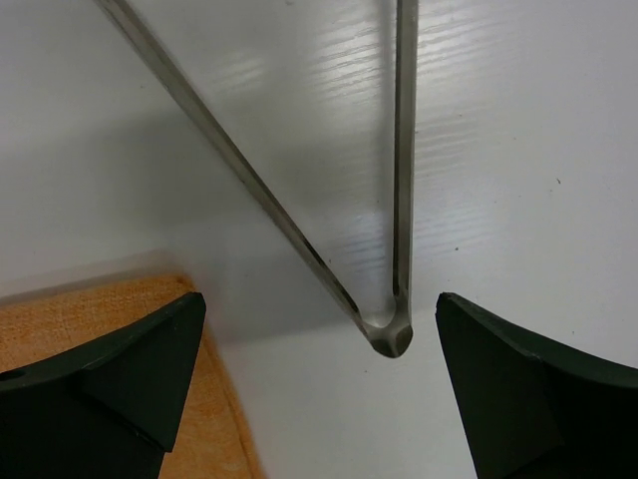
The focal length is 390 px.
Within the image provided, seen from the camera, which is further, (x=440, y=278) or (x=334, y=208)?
(x=440, y=278)

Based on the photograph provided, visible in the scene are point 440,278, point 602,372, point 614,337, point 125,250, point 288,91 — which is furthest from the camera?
point 614,337

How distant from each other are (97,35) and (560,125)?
0.642 ft

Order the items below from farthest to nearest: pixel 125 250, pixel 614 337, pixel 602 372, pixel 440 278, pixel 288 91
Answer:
pixel 614 337 > pixel 440 278 > pixel 125 250 > pixel 288 91 > pixel 602 372

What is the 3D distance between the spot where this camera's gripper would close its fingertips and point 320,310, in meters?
0.057

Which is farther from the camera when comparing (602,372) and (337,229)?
(337,229)

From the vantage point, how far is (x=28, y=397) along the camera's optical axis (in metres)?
0.061

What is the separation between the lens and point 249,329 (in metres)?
0.204

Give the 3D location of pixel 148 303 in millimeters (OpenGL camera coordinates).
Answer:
(-80, -27, -175)

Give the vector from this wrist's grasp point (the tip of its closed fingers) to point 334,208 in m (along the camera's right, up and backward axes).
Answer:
(0.007, 0.038, -0.033)

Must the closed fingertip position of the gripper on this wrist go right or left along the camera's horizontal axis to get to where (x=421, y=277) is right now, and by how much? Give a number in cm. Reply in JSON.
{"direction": "right", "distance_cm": 5.1}

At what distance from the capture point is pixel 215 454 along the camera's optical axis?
23.0 cm

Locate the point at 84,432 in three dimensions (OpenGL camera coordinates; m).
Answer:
(-0.047, -0.036, -0.075)

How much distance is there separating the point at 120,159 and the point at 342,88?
98mm

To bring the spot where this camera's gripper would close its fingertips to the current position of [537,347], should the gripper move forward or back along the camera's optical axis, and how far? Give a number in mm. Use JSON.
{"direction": "back", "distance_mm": 59}

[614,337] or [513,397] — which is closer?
[513,397]

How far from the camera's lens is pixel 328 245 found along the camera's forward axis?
0.190m

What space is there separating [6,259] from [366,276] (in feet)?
0.552

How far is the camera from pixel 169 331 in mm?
117

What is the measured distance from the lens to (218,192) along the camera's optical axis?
174 mm

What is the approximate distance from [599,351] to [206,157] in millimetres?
249

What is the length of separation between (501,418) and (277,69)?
142mm

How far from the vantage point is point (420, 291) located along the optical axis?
20.5cm

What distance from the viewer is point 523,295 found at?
0.212m

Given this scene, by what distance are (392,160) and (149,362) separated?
4.94 inches

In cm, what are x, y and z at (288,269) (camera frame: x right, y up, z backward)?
(-1.8, -1.2, -19.2)

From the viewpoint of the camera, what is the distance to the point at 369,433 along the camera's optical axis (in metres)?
0.245
